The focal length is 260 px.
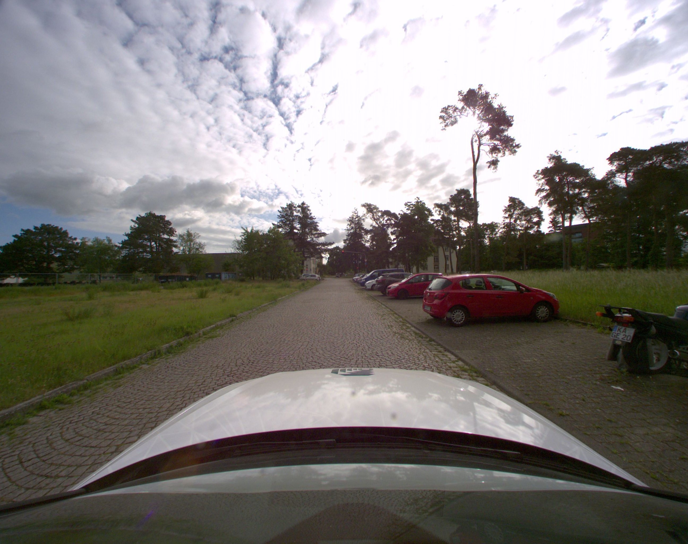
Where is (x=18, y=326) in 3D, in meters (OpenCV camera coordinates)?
(-10.19, 1.70, 7.94)

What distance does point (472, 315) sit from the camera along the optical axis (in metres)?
7.44

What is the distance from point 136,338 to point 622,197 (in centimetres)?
5991

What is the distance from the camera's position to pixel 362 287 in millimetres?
29387

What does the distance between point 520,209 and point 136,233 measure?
337 ft

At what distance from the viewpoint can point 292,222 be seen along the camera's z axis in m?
66.1

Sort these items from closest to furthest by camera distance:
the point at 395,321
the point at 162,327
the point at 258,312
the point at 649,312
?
the point at 649,312 → the point at 162,327 → the point at 395,321 → the point at 258,312

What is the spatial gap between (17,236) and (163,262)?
40135 mm

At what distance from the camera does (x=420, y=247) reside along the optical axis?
6285 cm

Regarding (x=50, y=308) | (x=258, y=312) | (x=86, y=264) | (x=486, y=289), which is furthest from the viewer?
(x=86, y=264)

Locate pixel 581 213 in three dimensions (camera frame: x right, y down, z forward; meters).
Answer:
(40.67, -9.71, 44.90)

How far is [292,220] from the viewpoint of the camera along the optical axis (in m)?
66.7

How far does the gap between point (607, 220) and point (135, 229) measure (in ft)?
357

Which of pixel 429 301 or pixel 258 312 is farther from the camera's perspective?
pixel 258 312

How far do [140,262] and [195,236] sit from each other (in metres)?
14.8

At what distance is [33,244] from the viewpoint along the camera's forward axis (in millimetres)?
65120

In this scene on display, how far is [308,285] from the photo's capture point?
107ft

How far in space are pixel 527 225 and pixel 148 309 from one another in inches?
3129

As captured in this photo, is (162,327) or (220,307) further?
(220,307)

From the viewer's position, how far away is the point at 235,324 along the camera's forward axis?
8.54m

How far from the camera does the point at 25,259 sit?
64.0 m

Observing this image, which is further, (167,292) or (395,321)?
(167,292)

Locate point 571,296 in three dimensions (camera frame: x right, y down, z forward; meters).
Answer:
(7.22, 0.83, 8.36)
